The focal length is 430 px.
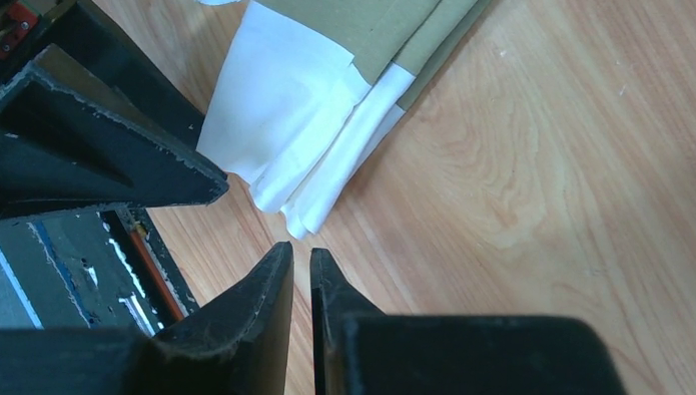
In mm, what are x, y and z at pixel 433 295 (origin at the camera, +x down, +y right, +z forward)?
(42, 36, 188)

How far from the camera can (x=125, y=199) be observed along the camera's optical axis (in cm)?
15.6

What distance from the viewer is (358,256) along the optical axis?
0.646 ft

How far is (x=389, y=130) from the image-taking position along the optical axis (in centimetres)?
17.3

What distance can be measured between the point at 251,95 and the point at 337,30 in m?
0.046

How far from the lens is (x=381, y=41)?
0.524 feet

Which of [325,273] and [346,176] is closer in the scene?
[325,273]

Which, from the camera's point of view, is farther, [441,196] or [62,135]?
[441,196]

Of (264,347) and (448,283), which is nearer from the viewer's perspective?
(264,347)

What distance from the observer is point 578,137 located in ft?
0.508

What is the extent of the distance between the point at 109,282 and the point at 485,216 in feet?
0.774

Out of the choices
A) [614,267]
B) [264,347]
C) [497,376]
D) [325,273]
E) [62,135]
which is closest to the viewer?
[497,376]

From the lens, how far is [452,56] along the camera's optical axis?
0.164 metres

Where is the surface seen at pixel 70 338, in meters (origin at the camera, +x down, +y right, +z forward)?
(0.011, -0.022, 0.032)

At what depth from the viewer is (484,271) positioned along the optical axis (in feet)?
0.581

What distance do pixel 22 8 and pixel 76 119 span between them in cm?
4.0

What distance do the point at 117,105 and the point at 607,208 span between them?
17.1 centimetres

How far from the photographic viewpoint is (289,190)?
0.188 meters

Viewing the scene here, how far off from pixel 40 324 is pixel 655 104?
38.9 cm

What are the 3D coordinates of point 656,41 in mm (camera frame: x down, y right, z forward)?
(-49, 96, 141)

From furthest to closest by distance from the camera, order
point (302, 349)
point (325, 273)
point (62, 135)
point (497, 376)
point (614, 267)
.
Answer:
point (302, 349), point (614, 267), point (62, 135), point (325, 273), point (497, 376)

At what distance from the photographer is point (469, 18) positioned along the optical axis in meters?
0.156

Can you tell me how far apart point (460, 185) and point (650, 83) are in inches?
2.69
